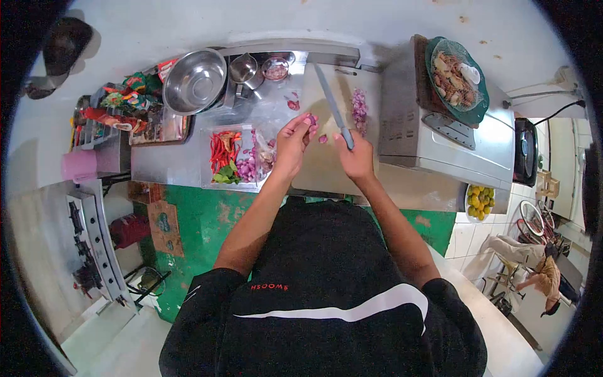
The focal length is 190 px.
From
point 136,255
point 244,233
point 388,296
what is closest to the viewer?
point 388,296

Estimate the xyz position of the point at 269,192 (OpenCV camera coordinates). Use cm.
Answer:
(-6.7, 0.0, 40.4)

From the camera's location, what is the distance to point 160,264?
62.37 inches

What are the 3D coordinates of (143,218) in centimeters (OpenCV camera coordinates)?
(-169.7, 27.8, 155.6)

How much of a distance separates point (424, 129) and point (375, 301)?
350 millimetres

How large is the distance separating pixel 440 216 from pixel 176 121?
6.452ft

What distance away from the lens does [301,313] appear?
0.616 feet

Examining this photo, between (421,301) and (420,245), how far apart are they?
191 mm

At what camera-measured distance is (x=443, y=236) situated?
1449mm

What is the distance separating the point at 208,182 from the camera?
2.055 feet

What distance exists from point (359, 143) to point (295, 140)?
14.0 cm

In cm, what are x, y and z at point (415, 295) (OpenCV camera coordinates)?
(14.9, 13.5, 19.5)

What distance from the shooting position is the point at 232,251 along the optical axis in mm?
371

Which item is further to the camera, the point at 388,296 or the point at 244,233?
the point at 244,233

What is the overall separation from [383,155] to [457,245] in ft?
6.108

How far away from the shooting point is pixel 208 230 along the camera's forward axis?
1.532 metres

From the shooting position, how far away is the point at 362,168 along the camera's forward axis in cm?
40.1

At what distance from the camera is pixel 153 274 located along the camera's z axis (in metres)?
1.548

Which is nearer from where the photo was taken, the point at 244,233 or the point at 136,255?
the point at 244,233

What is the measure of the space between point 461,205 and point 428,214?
0.818m

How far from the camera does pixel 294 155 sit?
40.9 centimetres

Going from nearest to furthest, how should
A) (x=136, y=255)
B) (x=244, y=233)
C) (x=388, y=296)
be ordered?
1. (x=388, y=296)
2. (x=244, y=233)
3. (x=136, y=255)
